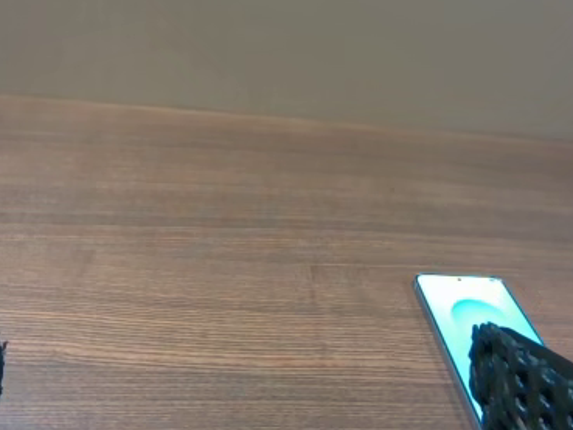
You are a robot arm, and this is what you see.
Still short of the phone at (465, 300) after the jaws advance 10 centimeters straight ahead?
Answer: Yes.
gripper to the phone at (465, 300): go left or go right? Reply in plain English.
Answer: right
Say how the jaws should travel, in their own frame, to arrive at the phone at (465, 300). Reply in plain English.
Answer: You'd move 15.8 centimeters to the right, 17.1 centimeters down and 21.3 centimeters forward.
